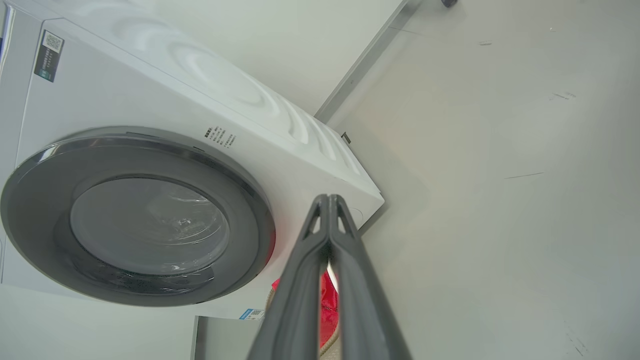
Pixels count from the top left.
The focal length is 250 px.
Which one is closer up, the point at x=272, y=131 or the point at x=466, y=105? the point at x=272, y=131
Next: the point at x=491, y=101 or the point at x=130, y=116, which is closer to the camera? the point at x=130, y=116
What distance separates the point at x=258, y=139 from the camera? 444 mm
